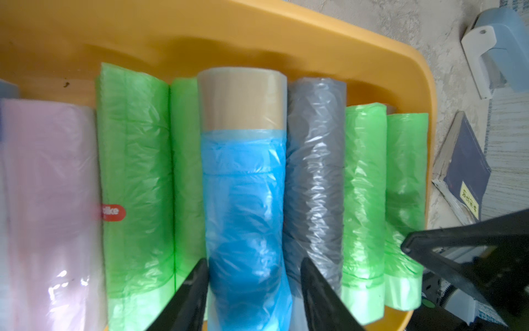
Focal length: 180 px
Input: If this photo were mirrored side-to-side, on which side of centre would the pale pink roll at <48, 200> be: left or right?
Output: right
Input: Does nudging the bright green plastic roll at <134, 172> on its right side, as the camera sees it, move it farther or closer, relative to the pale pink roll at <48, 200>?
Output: closer
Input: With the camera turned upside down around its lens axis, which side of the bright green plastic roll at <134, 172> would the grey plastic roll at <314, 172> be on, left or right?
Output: left
